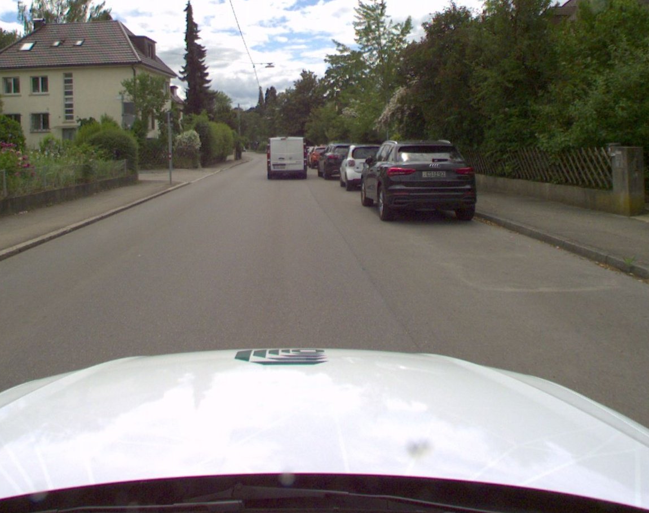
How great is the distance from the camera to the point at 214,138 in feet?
137

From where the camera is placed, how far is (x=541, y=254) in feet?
25.3

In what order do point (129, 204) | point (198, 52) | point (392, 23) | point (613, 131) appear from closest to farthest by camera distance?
point (613, 131) < point (129, 204) < point (392, 23) < point (198, 52)

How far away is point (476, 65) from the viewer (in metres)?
15.7

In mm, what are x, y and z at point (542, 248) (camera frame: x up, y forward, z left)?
(165, 8148, -3011)

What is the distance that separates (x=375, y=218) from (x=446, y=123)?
8285 mm

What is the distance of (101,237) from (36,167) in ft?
22.3

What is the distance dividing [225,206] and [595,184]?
782 centimetres

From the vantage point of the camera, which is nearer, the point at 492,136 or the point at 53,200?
the point at 53,200

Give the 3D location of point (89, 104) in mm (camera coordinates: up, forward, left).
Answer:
(10589, 36656, 16918)

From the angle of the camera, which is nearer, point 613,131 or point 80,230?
point 80,230

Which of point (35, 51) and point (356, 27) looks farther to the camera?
point (35, 51)

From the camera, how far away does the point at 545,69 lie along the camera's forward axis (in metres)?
13.2

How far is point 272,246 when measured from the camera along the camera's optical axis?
8.06m

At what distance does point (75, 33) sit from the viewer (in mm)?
38140

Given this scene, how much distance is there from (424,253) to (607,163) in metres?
4.93

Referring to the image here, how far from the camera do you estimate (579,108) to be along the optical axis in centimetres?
1078

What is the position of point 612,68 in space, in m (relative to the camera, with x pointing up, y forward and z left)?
(3.89, 11.45, -5.94)

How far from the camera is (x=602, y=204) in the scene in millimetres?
10687

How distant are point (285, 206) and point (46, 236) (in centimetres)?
569

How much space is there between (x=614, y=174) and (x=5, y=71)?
132 feet

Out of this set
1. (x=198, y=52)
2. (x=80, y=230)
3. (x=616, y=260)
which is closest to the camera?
(x=616, y=260)

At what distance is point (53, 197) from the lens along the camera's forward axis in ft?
45.2
